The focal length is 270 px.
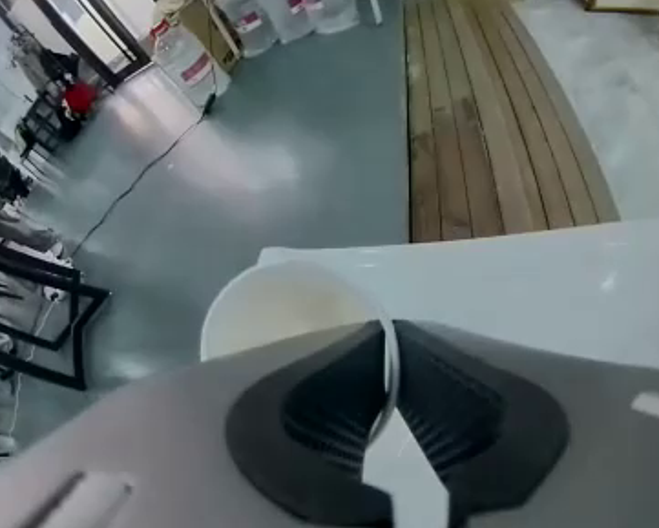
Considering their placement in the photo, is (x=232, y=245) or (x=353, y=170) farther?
(x=232, y=245)

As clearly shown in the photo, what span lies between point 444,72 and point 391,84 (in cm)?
26.5

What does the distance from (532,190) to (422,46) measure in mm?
900

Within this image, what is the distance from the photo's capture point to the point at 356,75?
1.00m

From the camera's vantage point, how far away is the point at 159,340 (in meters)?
1.00

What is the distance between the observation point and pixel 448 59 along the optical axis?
0.91 meters

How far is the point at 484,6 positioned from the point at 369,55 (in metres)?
0.99

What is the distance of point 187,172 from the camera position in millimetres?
1259

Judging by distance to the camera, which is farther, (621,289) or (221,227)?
(221,227)

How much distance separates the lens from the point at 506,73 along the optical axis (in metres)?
0.87

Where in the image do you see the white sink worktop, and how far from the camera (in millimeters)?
[596,284], 128 millimeters

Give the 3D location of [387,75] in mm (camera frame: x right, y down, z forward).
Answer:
(215, -763, 931)

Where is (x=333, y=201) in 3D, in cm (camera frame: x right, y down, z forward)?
(0.8, -19.5, 86.4)

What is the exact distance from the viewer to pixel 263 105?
119.0 cm

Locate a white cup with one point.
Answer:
[287,315]

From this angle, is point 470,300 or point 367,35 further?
point 367,35

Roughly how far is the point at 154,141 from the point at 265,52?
909 millimetres

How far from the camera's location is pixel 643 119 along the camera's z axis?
610 mm

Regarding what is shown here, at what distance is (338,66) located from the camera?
1.07 meters
